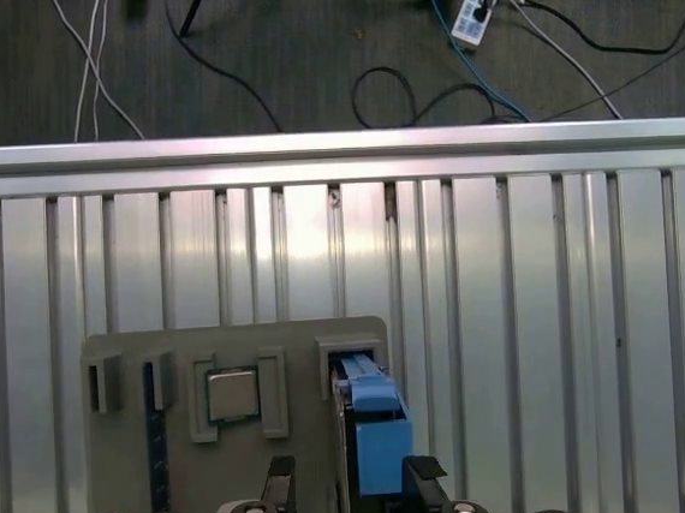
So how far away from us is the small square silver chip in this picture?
12.4 inches.
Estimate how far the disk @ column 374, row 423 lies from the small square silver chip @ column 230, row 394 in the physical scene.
6.4 inches.
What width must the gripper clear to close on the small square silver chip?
1.3 inches.
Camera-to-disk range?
6.9 inches.
